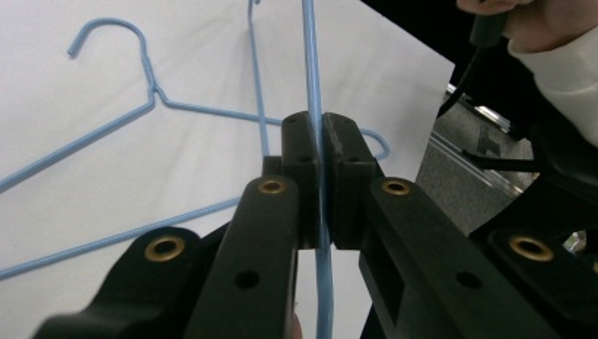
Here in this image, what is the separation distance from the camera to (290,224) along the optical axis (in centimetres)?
6.7

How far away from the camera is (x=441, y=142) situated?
1304 millimetres

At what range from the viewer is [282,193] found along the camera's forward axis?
0.255 feet

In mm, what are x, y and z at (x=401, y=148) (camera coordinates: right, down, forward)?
(109, -23, 338)

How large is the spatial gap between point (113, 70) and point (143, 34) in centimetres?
5.2

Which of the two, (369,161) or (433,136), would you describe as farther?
(433,136)

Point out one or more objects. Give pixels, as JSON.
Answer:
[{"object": "thin blue wire hanger", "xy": [312, 75]}]

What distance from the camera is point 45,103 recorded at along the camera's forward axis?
9.07 inches

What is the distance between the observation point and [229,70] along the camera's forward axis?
305 millimetres

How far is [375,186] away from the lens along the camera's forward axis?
0.265ft

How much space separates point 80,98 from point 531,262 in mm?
288

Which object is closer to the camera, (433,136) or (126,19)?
(126,19)

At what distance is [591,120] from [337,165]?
0.33 metres

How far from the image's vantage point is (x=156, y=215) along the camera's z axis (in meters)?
0.22

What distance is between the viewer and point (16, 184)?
0.20 metres

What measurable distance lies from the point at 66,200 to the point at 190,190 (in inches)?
3.09

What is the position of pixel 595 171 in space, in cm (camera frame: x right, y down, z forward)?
(29.1, 0.2, 31.0)
